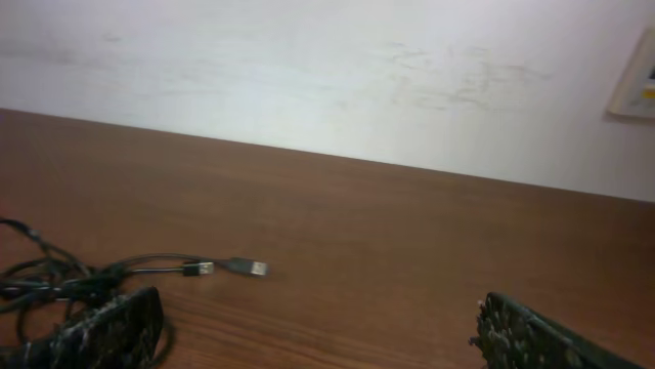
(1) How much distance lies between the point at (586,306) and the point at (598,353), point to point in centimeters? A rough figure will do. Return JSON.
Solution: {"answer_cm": 37}
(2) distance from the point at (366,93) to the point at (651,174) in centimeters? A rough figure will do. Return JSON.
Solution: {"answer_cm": 49}
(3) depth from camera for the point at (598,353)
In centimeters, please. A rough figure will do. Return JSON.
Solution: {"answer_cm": 6}
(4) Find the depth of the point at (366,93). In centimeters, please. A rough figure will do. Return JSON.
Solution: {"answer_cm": 58}
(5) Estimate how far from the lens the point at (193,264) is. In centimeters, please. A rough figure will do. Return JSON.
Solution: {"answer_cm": 34}
